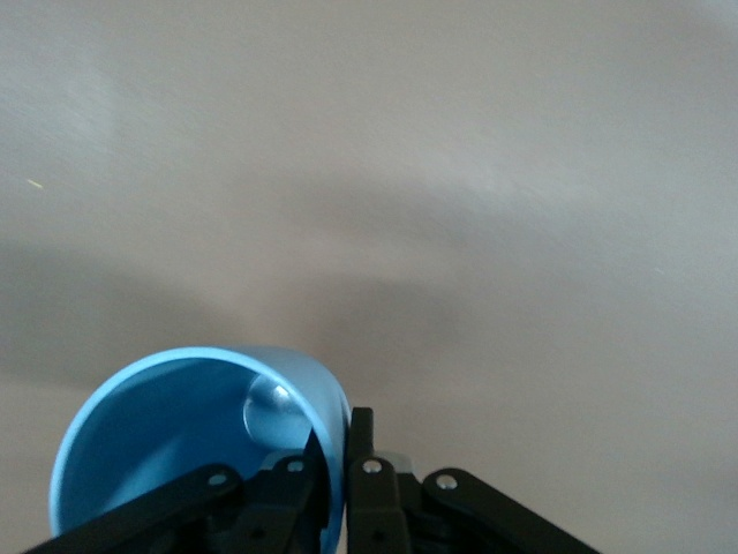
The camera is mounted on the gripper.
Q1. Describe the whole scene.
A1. A black gripper with silver screws holds a light blue cup by its rim, with one finger inside the cup and one outside. Behind it is a plain greyish surface with soft shadows and faint reflections.

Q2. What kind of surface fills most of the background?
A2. A plain, slightly shiny greyish surface

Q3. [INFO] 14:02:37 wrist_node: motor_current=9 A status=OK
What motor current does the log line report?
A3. The log line reports a motor current of 9 A.

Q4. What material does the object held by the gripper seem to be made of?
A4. Smooth plastic

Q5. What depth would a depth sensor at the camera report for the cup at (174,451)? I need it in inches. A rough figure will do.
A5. ~7 inches

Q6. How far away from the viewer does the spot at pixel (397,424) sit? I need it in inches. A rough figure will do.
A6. ~13 inches

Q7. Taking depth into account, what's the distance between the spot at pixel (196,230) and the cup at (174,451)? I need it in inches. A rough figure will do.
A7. ~5 inches

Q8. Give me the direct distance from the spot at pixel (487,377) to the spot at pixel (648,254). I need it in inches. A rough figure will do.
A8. ~6 inches

